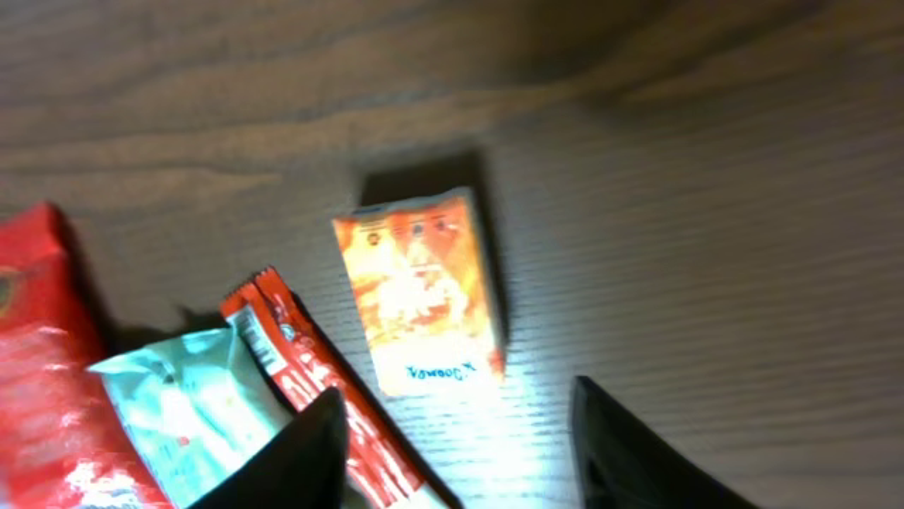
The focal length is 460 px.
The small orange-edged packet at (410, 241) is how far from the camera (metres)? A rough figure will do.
0.16 m.
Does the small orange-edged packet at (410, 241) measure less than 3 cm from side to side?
Nope.
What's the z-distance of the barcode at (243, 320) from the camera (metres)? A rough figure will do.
0.21 m.
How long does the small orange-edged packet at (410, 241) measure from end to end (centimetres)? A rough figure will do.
7 cm.
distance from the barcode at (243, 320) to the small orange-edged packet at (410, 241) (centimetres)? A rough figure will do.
10 cm.
